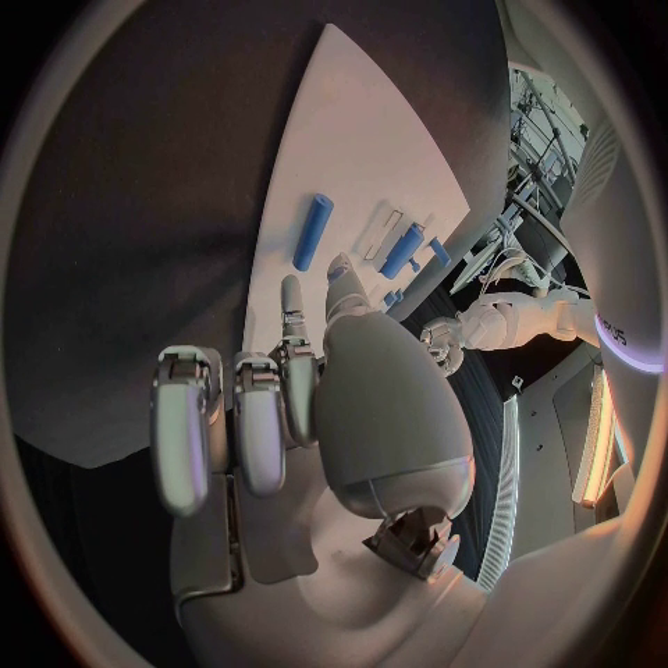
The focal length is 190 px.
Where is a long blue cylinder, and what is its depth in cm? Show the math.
Location: (313, 231)
Edges: (297, 268), (325, 197)
Size in the image = sqrt((325 - 297)^2 + (268 - 197)^2) = 76 px
Real size: about 4.8 cm
Depth = focal length * real size / size in the image = 190 * 4.8 / 76 = 12.0 cm
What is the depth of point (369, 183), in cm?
13.2
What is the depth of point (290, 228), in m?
0.13
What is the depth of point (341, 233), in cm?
16.1
